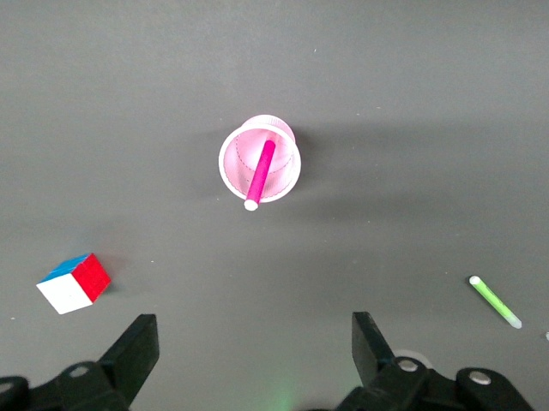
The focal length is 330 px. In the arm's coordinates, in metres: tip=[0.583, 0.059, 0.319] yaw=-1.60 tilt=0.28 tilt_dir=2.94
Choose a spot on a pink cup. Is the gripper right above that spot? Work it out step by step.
Pink cup: pixel (260, 160)
Spot straight below the gripper: (278, 188)
Error right in the image ≈ -0.022 m
Error up in the image ≈ 0.029 m
Image right, in the arm's axes = (cos(yaw), sin(yaw)) = (cos(-1.60), sin(-1.60)) = (-0.029, -1.000)
Image up, in the arm's axes = (-sin(yaw), cos(yaw)) = (1.000, -0.029)
Move = error right · image right + error up · image up = -0.022 · (-0.029, -1.000) + 0.029 · (1.000, -0.029) = (0.030, 0.021) m
Goal = tip + move = (0.583, 0.059) + (0.030, 0.021) = (0.613, 0.080) m
Length of the move = √(0.030² + 0.021²) = 0.037 m
Lined up (within 0.02 m)? 0.037 ≥ 0.02, so no
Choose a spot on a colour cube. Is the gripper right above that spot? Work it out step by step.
Colour cube: pixel (77, 282)
Spot straight below the gripper: (278, 188)
Error right in the image ≈ -0.302 m
Error up in the image ≈ -0.154 m
Image right, in the arm's axes = (cos(yaw), sin(yaw)) = (cos(-1.60), sin(-1.60)) = (-0.029, -1.000)
Image up, in the arm's axes = (-sin(yaw), cos(yaw)) = (1.000, -0.029)
Move = error right · image right + error up · image up = -0.302 · (-0.029, -1.000) + (-0.154) · (1.000, -0.029) = (-0.145, 0.306) m
Goal = tip + move = (0.583, 0.059) + (-0.145, 0.306) = (0.438, 0.365) m
Length of the move = √((-0.145)² + 0.306²) = 0.339 m
Lined up (within 0.02 m)? 0.339 ≥ 0.02, so no
